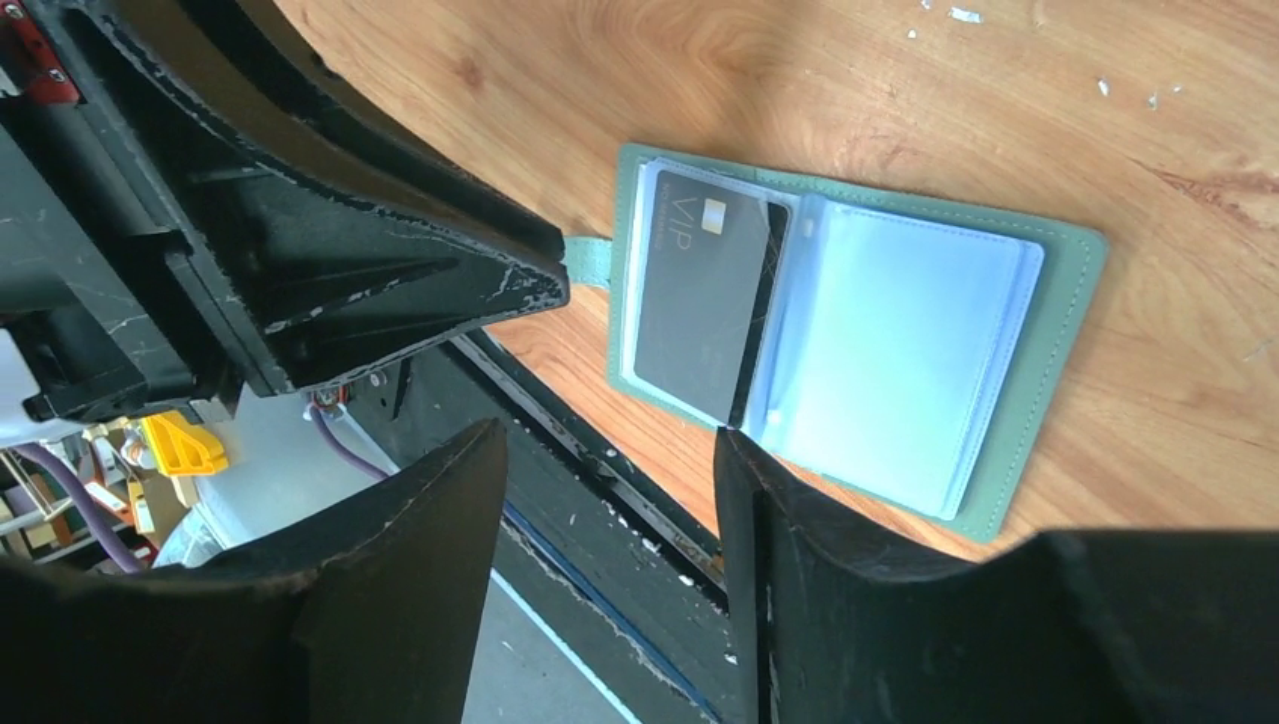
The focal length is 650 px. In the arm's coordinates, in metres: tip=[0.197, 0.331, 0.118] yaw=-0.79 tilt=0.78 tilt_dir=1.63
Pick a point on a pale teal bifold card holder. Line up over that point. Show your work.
Pale teal bifold card holder: at (1073, 245)
Spot straight below the gripper: (789, 321)
Offset right in the picture: about 0.076 m
Offset up in the picture: about 0.035 m
Picture right, in the arm's axes = (cos(yaw), sin(yaw)) = (cos(-0.79), sin(-0.79)) = (0.704, -0.710)
Picture up, in the arm's axes = (-sin(yaw), cos(yaw)) = (0.710, 0.704)
Move = offset right * picture right + offset up * picture up = 0.076 * (0.704, -0.710) + 0.035 * (0.710, 0.704) = (0.078, -0.029) m
New position = tip + move = (0.197, 0.331) + (0.078, -0.029) = (0.275, 0.302) m
Length of the move = sqrt(0.078^2 + (-0.029)^2) = 0.083 m
Lined up already (within 0.02 m)? 0.083 >= 0.02, so no
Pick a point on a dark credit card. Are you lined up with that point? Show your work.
Dark credit card: at (717, 230)
Spot straight below the gripper: (789, 321)
Offset right in the picture: about -0.028 m
Offset up in the picture: about 0.028 m
Picture right, in the arm's axes = (cos(yaw), sin(yaw)) = (cos(-0.79), sin(-0.79)) = (0.704, -0.710)
Picture up, in the arm's axes = (-sin(yaw), cos(yaw)) = (0.710, 0.704)
Move = offset right * picture right + offset up * picture up = -0.028 * (0.704, -0.710) + 0.028 * (0.710, 0.704) = (0.000, 0.040) m
New position = tip + move = (0.197, 0.331) + (0.000, 0.040) = (0.197, 0.371) m
Length of the move = sqrt(0.000^2 + 0.040^2) = 0.040 m
Lined up (within 0.02 m)? 0.040 >= 0.02, so no
